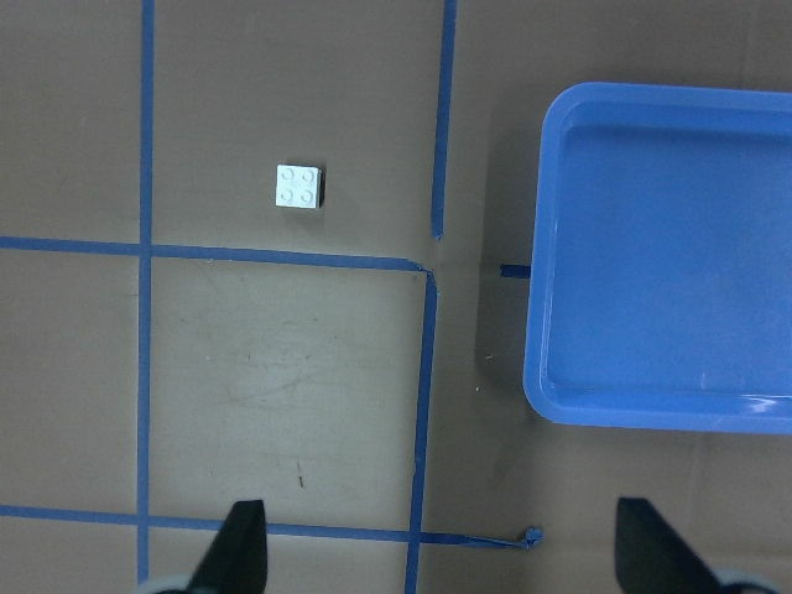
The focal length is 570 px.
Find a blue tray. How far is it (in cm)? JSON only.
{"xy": [661, 306], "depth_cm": 48.1}
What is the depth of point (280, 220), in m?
0.48
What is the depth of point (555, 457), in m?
0.50
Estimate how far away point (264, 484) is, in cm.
50.3
